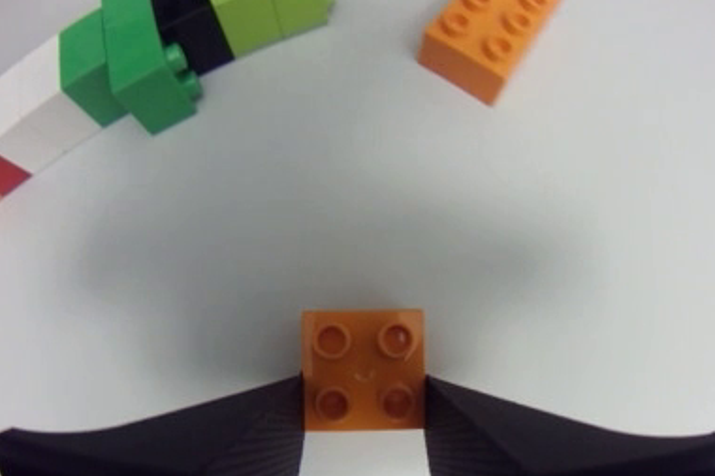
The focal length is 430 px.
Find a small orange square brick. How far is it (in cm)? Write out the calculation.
Position in the image: (364, 358)
Endpoints: (301, 370), (424, 370)
Apparent size = 424 − 301 = 123 px
Actual size ≈ 3.2 cm
Distance = focal length × actual size ÷ apparent size = 430 × 3.2 ÷ 123 = 11.2 cm
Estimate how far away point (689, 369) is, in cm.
12.7
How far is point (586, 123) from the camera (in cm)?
13.9
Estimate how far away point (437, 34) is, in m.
0.122
